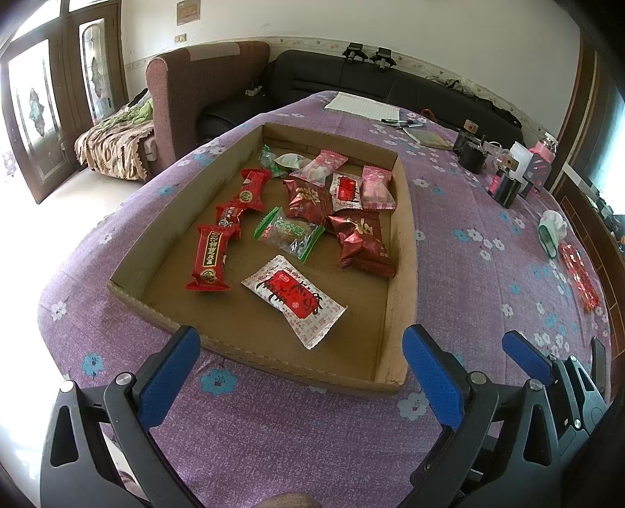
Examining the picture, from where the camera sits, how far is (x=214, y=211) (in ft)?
0.774

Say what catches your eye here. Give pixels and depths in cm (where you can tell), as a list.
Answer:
- shallow cardboard tray (402, 250): 19.5 cm
- red snack wrapper (578, 276)
- green pack (289, 233): 19.9 cm
- white-and-red pack (295, 299): 16.3 cm

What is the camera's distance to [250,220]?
0.230 m

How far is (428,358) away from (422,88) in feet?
5.348

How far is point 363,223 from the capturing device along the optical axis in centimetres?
21.5

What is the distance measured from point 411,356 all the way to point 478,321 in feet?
0.484

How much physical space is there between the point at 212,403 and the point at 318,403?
0.222 ft

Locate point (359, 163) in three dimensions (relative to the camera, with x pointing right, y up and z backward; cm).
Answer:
(8.3, 13.3, -31.7)

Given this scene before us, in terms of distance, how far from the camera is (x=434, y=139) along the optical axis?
45.8 centimetres

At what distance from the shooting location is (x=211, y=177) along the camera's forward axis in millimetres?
237

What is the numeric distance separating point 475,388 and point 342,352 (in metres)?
0.108

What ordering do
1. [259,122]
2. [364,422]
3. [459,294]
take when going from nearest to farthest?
[364,422] → [459,294] → [259,122]

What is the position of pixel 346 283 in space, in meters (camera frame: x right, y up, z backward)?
(0.037, -0.021, -0.195)

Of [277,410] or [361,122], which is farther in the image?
[361,122]

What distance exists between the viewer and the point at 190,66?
2.819ft

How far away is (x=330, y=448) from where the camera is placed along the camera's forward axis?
114 mm

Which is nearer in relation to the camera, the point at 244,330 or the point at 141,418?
the point at 141,418

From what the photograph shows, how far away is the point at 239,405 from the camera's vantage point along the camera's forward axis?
12.8cm
